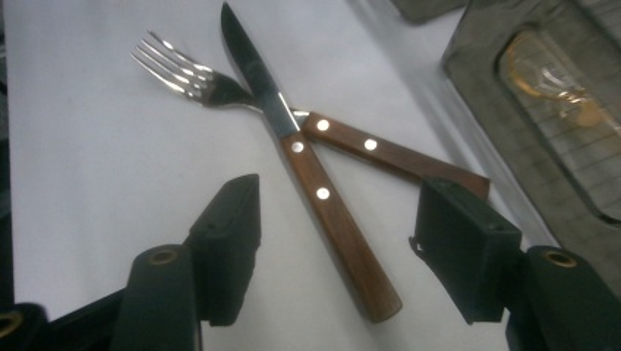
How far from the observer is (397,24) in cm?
20.3

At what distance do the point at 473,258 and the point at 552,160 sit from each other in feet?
0.313

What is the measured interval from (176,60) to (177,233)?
0.108 metres

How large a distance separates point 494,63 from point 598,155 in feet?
0.192

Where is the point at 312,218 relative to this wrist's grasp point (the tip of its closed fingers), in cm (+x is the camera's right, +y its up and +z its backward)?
(-0.7, -1.5, -4.6)

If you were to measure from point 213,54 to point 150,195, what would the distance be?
9.4cm

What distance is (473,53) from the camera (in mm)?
158

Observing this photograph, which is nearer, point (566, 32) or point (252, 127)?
point (566, 32)

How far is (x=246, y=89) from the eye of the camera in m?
0.188

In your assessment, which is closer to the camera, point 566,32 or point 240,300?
point 240,300

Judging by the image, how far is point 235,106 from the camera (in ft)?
0.602

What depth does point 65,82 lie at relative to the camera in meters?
0.193

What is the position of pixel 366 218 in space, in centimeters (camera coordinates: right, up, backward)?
(2.8, -2.1, -15.8)

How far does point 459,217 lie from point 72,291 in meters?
0.171

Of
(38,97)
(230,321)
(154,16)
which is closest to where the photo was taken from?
(230,321)

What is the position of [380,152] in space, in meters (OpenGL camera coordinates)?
(0.035, 0.011, -0.160)

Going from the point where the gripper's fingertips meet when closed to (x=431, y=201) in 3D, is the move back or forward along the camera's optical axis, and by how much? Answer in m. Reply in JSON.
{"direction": "back", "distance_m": 0.022}

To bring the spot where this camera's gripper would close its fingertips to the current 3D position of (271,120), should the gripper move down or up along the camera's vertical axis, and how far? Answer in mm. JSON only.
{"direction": "up", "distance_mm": 36}

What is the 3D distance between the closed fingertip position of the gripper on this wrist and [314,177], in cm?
4.4

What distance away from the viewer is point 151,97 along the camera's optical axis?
0.615 feet

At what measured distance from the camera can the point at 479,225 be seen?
2.75 inches

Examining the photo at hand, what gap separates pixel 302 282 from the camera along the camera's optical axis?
0.485ft

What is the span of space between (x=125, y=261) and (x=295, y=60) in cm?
14.4

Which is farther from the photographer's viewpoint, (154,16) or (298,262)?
(154,16)

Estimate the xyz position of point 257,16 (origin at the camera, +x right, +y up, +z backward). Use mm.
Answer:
(-35, 104, -208)

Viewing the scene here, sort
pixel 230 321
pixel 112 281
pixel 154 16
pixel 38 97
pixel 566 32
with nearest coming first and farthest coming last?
1. pixel 230 321
2. pixel 566 32
3. pixel 112 281
4. pixel 38 97
5. pixel 154 16

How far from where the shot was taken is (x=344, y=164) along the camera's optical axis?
16.9 centimetres
